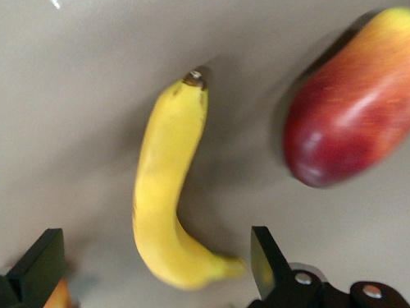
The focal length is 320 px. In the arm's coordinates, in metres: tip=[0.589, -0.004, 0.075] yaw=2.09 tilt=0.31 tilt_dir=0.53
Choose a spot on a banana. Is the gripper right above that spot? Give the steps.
Banana: pixel (164, 188)
Spot straight below the gripper: (162, 178)
Offset right in the picture ≈ 0.001 m
Offset up in the picture ≈ -0.008 m
Picture right, in the arm's axes = (cos(yaw), sin(yaw)) = (cos(2.09), sin(2.09)) = (-0.496, 0.868)
Picture up, in the arm's axes = (-sin(yaw), cos(yaw)) = (-0.868, -0.496)
Move = offset right * picture right + offset up * picture up = 0.001 * (-0.496, 0.868) + (-0.008) * (-0.868, -0.496) = (0.006, 0.005) m
Target = tip + move = (0.589, -0.004) + (0.006, 0.005) = (0.595, 0.001) m
Distance to move = sqrt(0.006^2 + 0.005^2) = 0.008 m
Lined up (within 0.02 m)? 0.008 < 0.02, so yes
